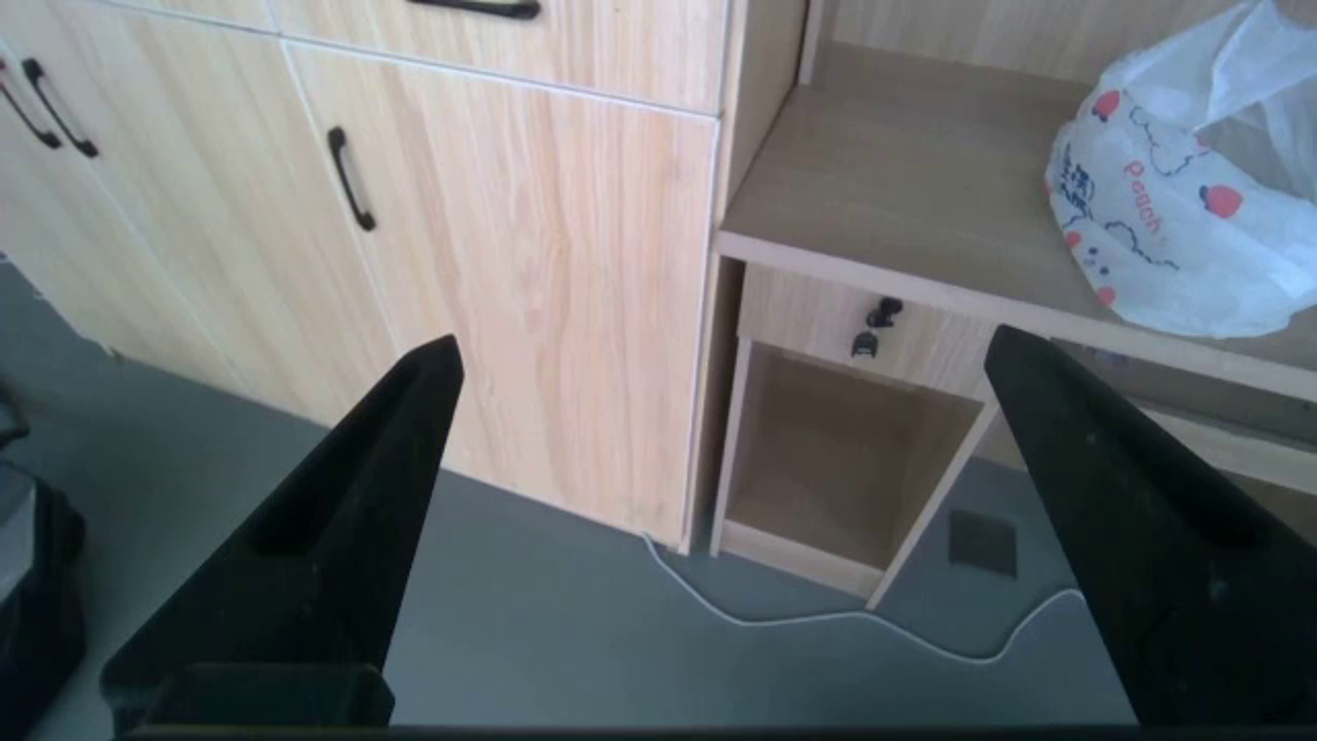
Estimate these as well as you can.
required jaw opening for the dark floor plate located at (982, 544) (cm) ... 10.7
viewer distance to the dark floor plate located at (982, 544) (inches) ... 42.6
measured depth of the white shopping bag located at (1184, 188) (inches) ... 20.1
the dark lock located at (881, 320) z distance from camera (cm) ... 60.9
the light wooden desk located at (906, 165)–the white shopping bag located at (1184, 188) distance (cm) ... 23.5
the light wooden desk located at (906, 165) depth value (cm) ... 67.3
